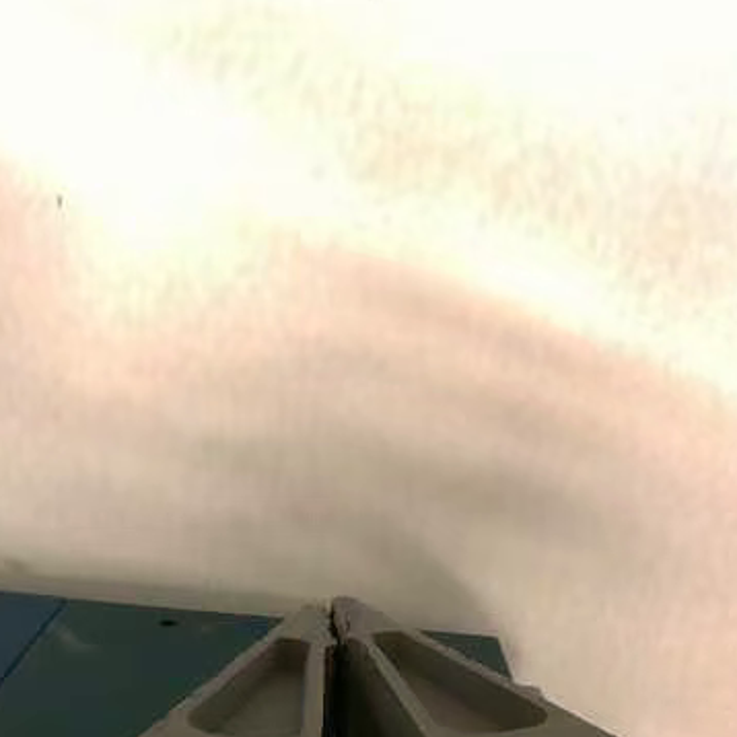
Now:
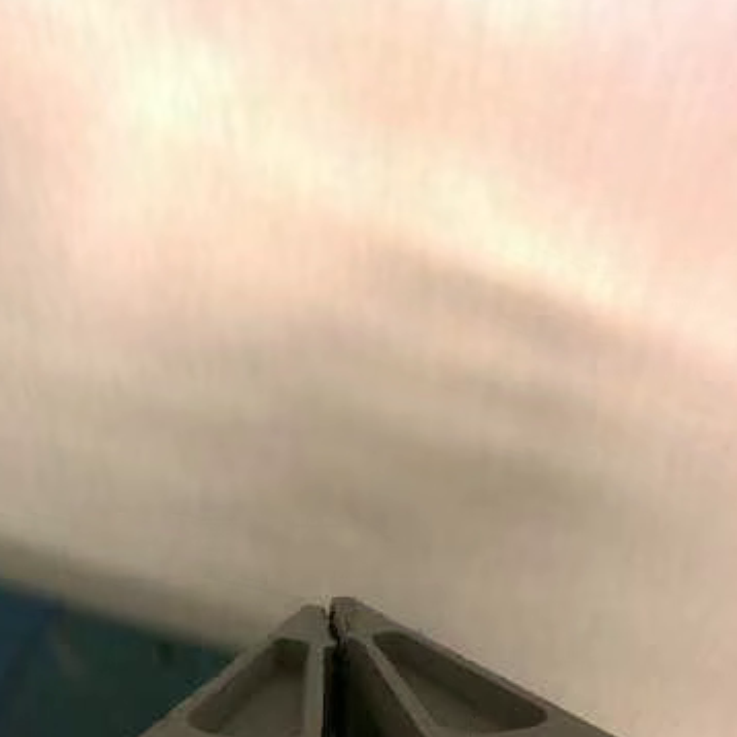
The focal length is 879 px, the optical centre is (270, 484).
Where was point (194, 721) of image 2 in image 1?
on the gripper
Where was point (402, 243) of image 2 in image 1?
hidden
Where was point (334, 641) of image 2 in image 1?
on the gripper
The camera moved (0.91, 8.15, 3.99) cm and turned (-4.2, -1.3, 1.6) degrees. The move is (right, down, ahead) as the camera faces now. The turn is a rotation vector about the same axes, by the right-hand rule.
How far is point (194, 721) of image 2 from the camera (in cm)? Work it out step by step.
Same point in image 1: it moves with the camera, so can't triangulate
Estimated depth ≈ 9.0 cm
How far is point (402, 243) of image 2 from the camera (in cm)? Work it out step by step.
Same point in image 1: hidden, so can't triangulate
Estimated depth ≈ 17.9 cm
